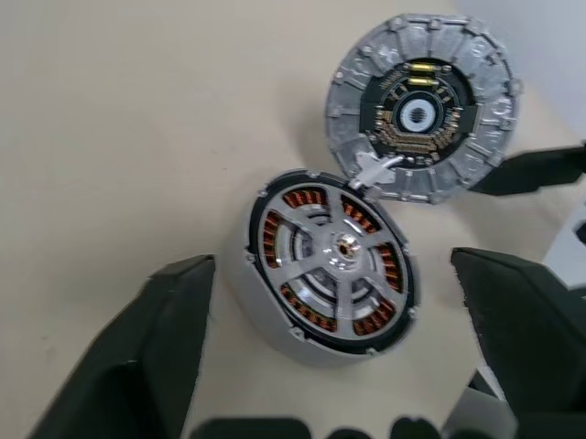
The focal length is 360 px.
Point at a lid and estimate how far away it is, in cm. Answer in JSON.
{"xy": [422, 104], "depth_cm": 16.3}
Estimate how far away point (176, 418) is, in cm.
7.1
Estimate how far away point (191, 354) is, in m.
0.081
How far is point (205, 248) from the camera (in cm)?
15.4
